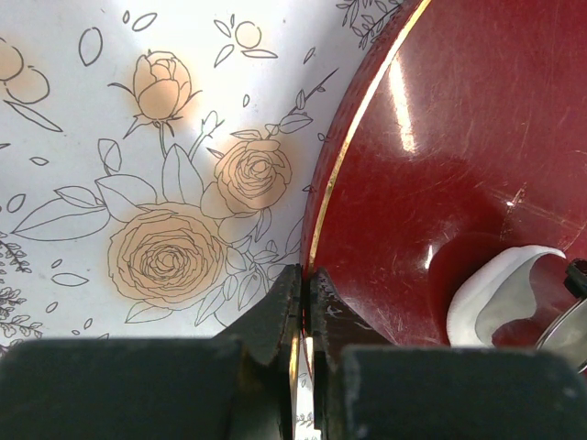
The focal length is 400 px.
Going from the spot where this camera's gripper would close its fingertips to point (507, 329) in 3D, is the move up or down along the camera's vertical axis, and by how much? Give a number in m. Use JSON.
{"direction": "down", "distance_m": 0.033}

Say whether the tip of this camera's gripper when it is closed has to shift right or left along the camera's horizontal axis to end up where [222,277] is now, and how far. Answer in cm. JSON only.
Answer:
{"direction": "left", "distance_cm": 3.1}

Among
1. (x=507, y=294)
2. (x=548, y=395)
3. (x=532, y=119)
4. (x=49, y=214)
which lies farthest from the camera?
(x=507, y=294)

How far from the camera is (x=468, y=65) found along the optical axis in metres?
0.142

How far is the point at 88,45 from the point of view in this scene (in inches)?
4.12

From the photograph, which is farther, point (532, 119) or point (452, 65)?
point (532, 119)

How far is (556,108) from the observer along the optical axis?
0.168 meters

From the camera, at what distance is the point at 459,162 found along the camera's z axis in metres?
0.161

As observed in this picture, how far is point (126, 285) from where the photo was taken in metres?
0.136

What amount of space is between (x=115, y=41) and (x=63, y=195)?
0.046 meters

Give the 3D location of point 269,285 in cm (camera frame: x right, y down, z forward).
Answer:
(-1.0, 2.6, 15.8)

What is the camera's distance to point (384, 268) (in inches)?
6.65

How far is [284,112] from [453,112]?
67 millimetres

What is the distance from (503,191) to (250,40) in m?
0.131

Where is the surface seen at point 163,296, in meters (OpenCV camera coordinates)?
(-0.046, 0.028, 0.143)

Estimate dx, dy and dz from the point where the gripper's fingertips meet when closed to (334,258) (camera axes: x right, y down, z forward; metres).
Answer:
(0.012, -0.005, 0.007)

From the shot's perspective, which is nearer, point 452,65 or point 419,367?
point 419,367

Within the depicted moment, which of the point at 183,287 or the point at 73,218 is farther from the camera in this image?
the point at 183,287

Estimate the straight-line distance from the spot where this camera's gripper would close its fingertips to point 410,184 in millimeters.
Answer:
55

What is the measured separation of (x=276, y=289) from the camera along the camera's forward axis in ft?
0.373

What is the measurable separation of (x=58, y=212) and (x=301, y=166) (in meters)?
0.078

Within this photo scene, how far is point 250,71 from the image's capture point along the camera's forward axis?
0.122 meters

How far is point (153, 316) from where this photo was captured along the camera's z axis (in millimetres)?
145

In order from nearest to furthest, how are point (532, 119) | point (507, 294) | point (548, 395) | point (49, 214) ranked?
1. point (548, 395)
2. point (49, 214)
3. point (532, 119)
4. point (507, 294)

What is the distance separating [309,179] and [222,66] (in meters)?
0.049

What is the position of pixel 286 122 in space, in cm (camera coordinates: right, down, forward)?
(-0.2, -3.3, 13.3)

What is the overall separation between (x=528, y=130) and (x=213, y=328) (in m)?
0.158
